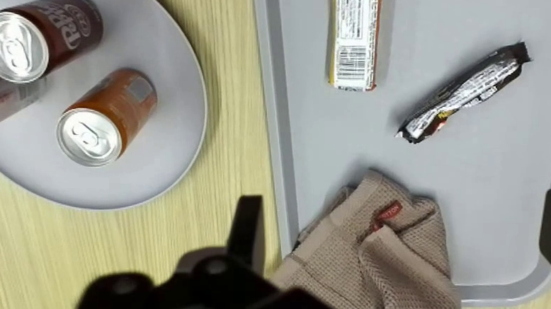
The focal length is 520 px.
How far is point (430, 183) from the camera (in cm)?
54.3
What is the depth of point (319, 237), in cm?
55.9
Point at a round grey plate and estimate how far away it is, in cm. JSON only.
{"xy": [159, 138], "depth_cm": 53.7}
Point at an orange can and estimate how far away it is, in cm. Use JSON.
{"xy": [125, 100], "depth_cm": 45.2}
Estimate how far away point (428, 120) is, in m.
0.48
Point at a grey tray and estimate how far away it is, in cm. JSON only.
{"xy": [501, 203], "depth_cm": 54.8}
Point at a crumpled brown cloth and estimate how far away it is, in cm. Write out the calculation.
Position in the image: (372, 252)
Edge pixels: (311, 222), (452, 281)
Size in the image = √((452 − 311)² + (281 − 222)²) = 153 px
Real size ≈ 16.2 cm
Distance = focal length × real size / size in the image = 520 × 16.2 / 153 = 55.1 cm
